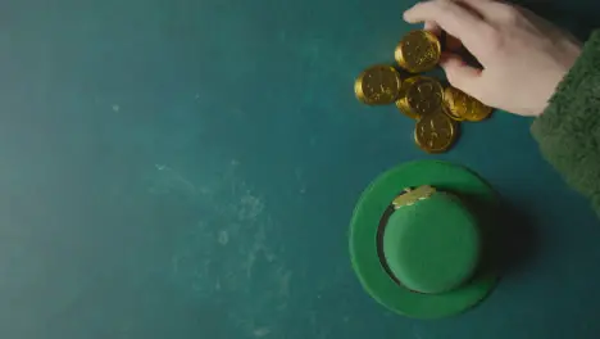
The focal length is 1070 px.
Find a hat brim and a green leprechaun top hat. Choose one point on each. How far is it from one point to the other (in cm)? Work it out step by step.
Hat brim: at (371, 226), depth ≈ 85.0 cm
Green leprechaun top hat: at (425, 239), depth ≈ 81.2 cm
Difference across the image ≈ 3.9 cm
Depth difference = 85.0 - 81.2 = 3.8 cm
Distance = √(difference across the image² + depth difference²) = √(3.9² + 3.8²) = 5.4 cm
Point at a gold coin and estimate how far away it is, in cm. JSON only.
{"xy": [464, 105], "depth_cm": 83.9}
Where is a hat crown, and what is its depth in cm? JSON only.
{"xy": [432, 244], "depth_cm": 81.3}
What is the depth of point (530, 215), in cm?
86.4
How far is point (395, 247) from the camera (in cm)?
81.5
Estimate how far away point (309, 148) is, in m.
0.844
